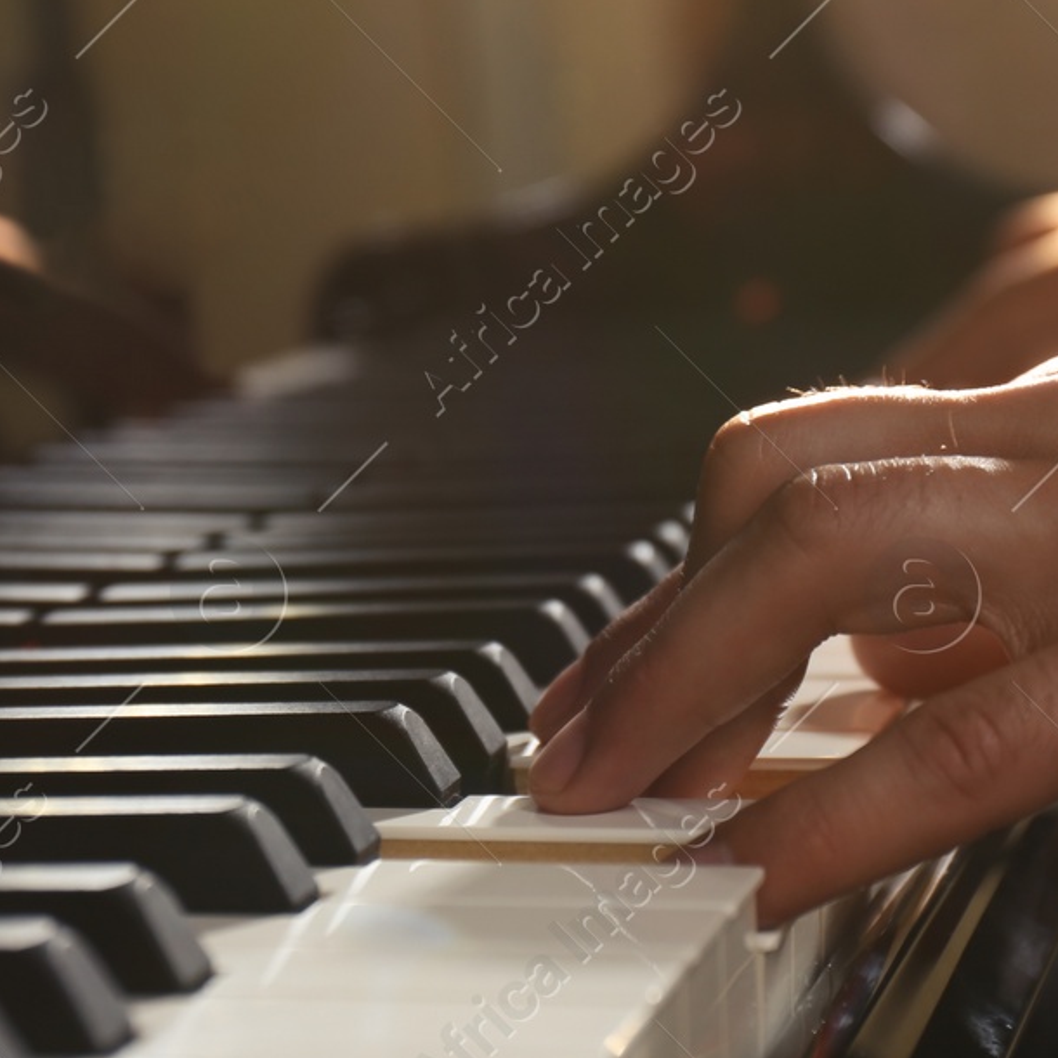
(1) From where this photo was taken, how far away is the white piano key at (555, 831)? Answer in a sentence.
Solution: From where the picture was taken, the white piano key at (555, 831) is about 13.3 in away.
